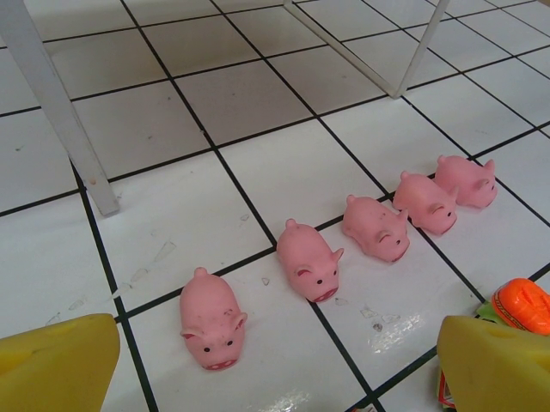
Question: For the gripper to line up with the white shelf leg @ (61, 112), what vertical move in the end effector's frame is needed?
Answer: Up 4.2 centimeters

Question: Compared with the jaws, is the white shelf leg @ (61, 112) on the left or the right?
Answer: Left

